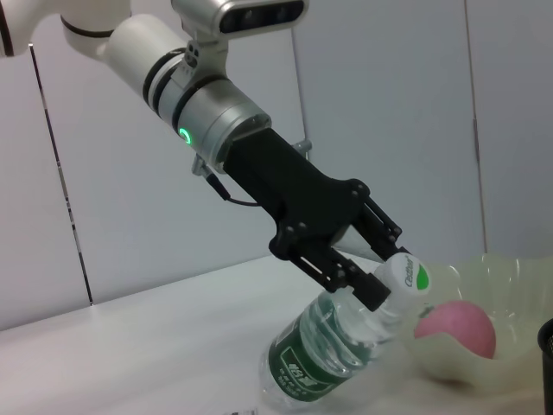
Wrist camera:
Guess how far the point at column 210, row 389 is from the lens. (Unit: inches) It's roughly 19.4 in from the lens.
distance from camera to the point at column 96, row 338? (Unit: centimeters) It's 66.2 cm away.
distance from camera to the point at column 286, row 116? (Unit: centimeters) 90.6 cm from the camera.
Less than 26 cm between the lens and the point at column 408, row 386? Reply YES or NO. NO
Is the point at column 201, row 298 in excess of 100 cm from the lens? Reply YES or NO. NO
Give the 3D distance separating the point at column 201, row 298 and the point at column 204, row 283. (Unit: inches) approx 3.0 in
